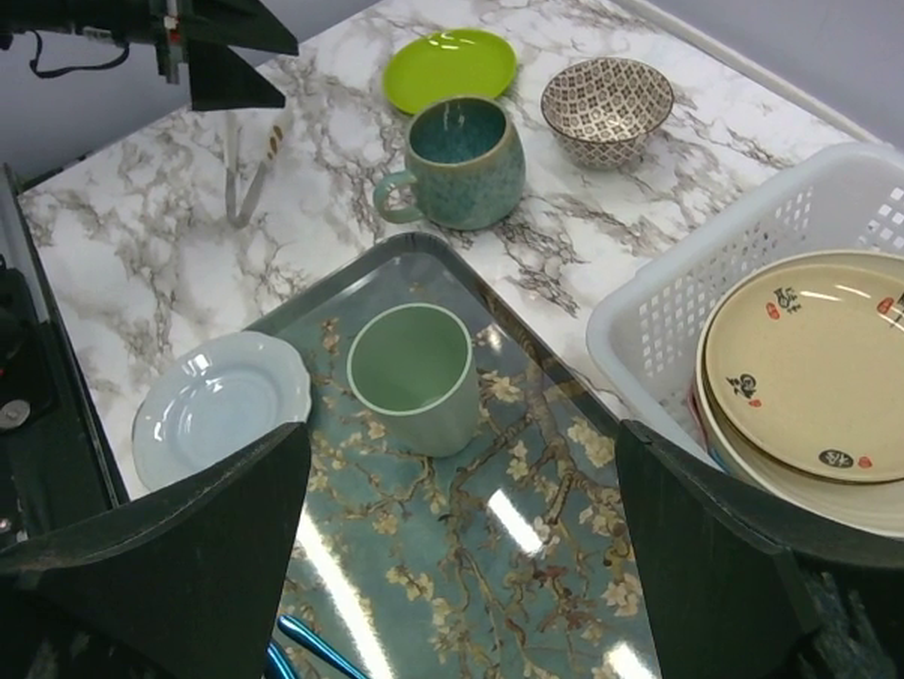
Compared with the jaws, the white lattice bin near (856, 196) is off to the right.
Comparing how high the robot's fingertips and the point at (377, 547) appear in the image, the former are higher.
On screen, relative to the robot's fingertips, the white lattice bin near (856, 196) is higher.
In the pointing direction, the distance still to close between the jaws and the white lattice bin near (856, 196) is 273 mm.
